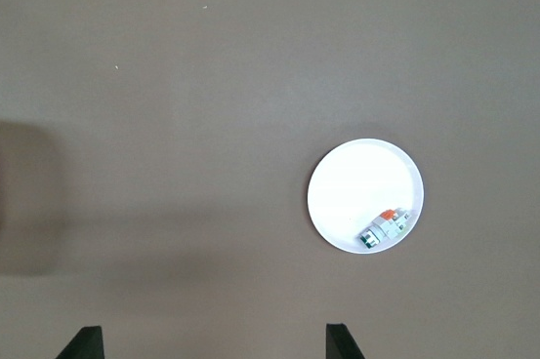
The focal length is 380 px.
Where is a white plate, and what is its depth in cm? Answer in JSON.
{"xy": [366, 178], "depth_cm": 60.7}
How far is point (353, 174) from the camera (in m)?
0.606
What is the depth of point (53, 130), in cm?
60.9
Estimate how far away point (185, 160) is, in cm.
61.2
